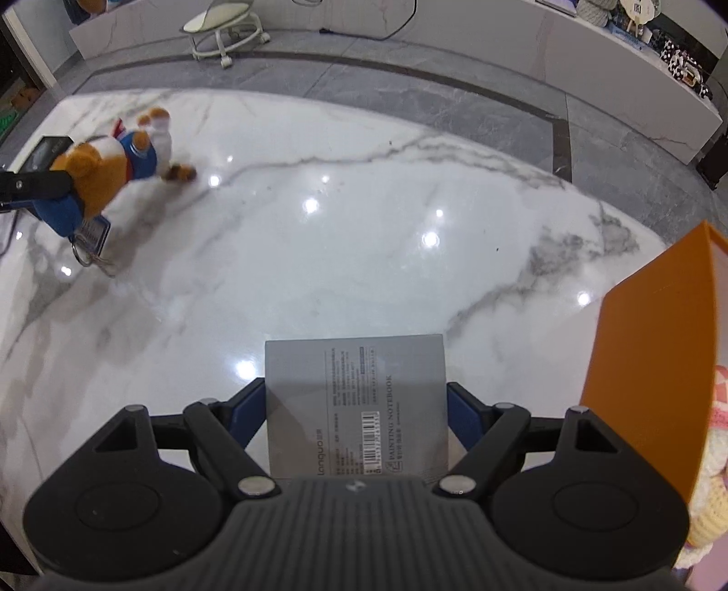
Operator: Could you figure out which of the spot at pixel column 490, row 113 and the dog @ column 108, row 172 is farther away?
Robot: The spot at pixel column 490, row 113.
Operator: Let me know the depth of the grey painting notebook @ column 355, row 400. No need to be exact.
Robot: About 122 mm.
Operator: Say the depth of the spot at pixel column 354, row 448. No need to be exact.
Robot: Depth: 117 mm.
